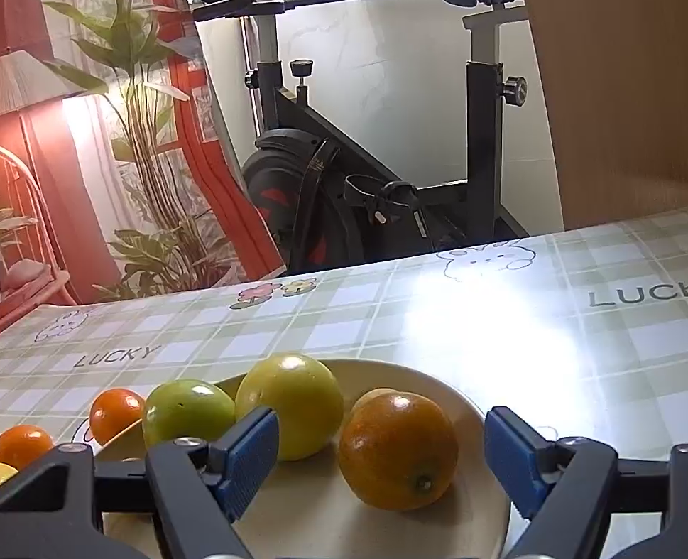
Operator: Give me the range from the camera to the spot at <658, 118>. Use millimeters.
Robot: about 439mm
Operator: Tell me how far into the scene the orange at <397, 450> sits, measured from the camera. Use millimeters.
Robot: about 167mm
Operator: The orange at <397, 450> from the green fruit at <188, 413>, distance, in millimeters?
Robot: about 101mm
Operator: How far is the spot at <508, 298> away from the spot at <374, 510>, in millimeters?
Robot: about 183mm
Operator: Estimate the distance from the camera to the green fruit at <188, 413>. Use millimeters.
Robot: about 220mm
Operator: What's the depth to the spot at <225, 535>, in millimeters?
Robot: about 66mm
